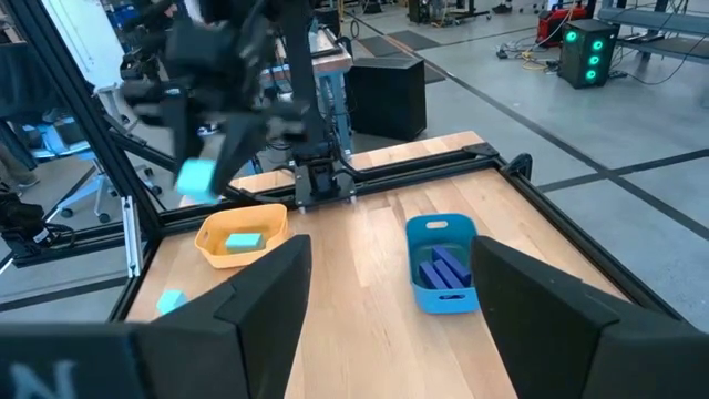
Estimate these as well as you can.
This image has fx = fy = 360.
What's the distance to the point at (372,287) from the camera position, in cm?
~54.6 cm.
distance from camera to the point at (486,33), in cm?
~523.9 cm.
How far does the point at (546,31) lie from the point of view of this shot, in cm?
~422.9 cm.
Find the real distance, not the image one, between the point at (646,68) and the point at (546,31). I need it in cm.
~122.6 cm.
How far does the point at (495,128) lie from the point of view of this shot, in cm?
~279.3 cm.
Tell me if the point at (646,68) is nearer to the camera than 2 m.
No.
